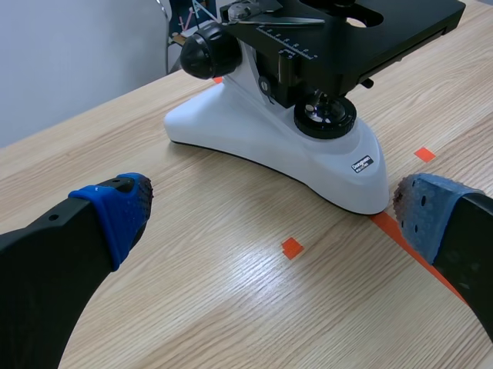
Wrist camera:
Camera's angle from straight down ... 38 deg
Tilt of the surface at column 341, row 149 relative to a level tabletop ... 33 deg
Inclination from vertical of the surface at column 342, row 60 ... 88 deg
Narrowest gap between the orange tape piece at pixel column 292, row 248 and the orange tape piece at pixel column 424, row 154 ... 19.5 cm
